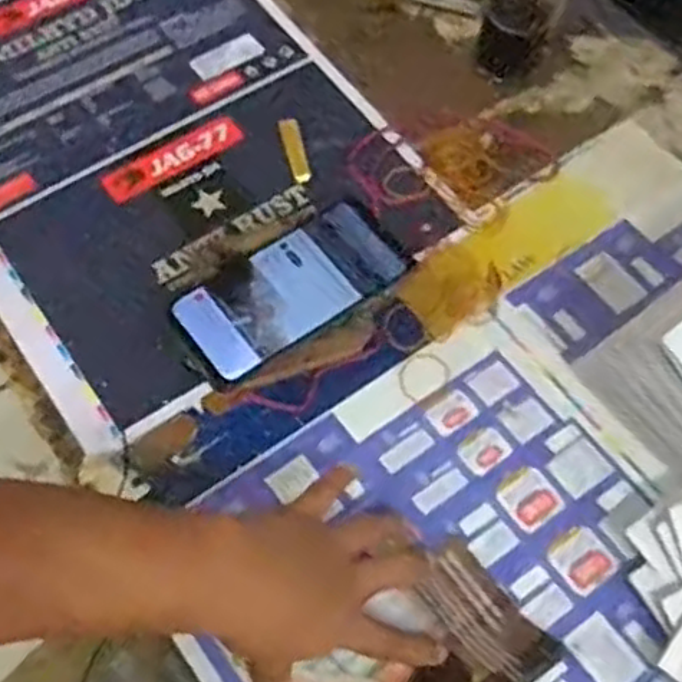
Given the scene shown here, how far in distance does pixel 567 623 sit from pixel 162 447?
0.28 m

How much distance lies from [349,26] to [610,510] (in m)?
0.45

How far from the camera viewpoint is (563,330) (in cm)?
64.0

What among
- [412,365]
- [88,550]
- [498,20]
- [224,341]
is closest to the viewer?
[88,550]

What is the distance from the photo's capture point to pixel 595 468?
59.4 cm

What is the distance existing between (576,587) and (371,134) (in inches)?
14.76

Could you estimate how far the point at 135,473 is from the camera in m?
0.56

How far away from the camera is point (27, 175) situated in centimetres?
66.8

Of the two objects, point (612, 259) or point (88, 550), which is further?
point (612, 259)

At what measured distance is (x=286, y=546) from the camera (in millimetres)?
464

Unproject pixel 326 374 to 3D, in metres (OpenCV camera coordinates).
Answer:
(-0.011, 0.023, 0.612)

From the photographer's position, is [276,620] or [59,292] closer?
[276,620]

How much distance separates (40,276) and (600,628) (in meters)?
0.45

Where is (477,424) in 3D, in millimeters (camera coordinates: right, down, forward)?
(91, 57, 603)

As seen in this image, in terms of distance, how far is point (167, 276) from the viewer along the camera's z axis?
63.7cm

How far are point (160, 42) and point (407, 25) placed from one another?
211 mm

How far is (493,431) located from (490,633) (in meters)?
0.13

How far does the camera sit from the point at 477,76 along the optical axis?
751mm

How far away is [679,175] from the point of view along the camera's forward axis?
2.353ft

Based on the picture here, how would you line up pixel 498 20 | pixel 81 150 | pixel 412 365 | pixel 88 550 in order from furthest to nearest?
1. pixel 498 20
2. pixel 81 150
3. pixel 412 365
4. pixel 88 550

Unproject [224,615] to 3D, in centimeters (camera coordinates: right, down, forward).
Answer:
(-5.7, 13.4, 42.2)

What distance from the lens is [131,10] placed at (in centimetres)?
75.7

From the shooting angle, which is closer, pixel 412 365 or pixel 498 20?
pixel 412 365
